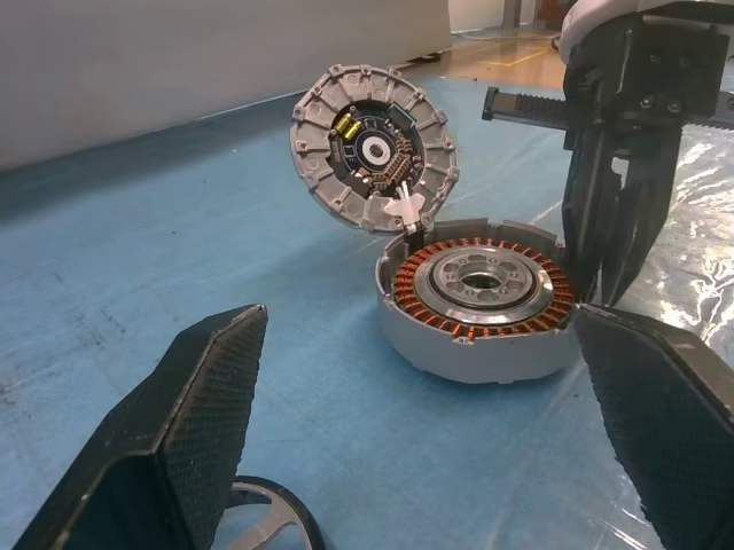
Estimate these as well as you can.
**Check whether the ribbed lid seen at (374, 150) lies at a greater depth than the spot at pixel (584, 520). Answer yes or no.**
Yes

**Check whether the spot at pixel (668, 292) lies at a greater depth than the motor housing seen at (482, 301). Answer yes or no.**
Yes

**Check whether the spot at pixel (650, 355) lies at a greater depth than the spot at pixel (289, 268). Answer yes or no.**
No

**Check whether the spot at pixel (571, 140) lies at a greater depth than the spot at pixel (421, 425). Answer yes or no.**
Yes

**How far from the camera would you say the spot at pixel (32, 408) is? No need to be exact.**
Approximately 190 millimetres.

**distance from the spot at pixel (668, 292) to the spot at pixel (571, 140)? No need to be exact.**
Looks like 94 millimetres.

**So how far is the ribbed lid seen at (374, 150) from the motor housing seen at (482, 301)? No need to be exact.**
It's about 99 millimetres.

